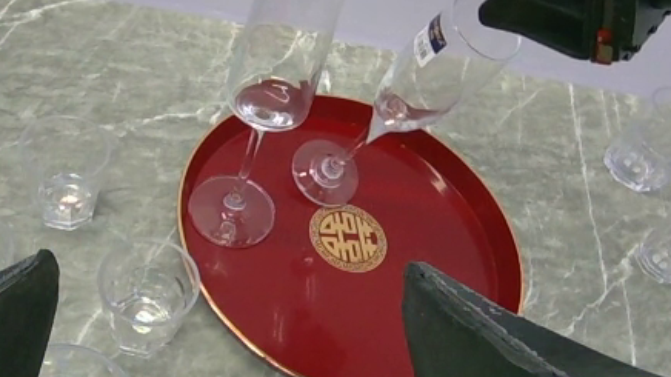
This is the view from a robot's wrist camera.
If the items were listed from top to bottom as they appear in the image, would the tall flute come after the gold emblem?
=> No
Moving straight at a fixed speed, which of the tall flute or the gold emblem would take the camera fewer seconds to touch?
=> The tall flute
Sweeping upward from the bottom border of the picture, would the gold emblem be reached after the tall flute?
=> No
